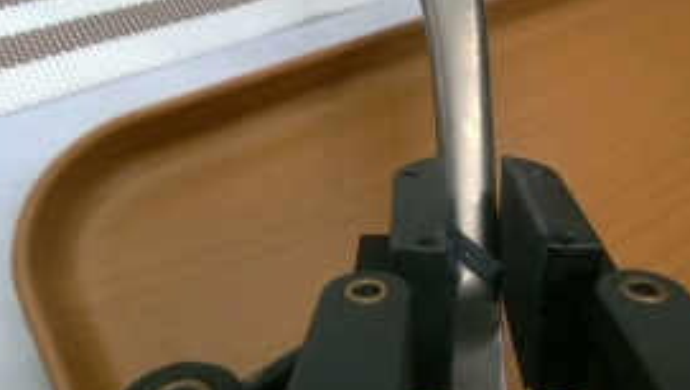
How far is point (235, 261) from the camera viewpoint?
0.442 feet

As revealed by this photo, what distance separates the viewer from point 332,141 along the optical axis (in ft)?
0.507

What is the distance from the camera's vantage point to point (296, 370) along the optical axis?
0.061 m

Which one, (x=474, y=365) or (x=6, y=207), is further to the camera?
(x=6, y=207)

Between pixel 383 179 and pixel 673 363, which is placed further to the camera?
pixel 383 179

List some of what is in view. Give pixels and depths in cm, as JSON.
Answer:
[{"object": "striped placemat", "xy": [67, 8], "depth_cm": 17.3}, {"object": "tray", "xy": [192, 212], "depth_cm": 14.0}]

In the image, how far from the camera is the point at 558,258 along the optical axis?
7.4cm

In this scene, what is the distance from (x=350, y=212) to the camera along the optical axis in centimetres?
14.4

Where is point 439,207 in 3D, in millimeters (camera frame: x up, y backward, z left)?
(-2, -89, -16)

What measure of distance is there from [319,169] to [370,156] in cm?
1.5

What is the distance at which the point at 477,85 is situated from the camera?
0.351ft

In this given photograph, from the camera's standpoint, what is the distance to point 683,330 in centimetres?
6.2

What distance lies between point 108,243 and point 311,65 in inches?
2.68

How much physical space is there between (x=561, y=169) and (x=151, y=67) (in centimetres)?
12.2

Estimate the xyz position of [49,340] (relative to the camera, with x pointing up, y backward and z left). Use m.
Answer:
(-0.028, -0.112, 0.055)

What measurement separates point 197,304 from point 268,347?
0.062 feet

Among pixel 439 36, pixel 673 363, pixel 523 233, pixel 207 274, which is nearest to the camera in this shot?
pixel 673 363

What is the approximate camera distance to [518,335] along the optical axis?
0.086 m
